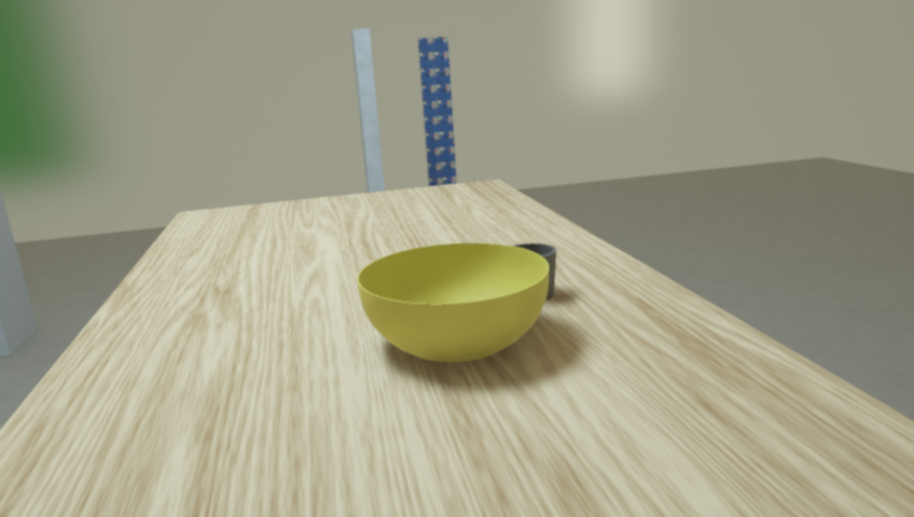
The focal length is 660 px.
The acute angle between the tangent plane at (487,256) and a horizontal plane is 85 degrees.
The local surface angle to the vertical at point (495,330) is 18 degrees.
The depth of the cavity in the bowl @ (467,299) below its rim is 0.08 metres.
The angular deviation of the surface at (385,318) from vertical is 9 degrees.
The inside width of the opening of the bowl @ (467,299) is 0.20 metres.
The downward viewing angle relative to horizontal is 17 degrees.
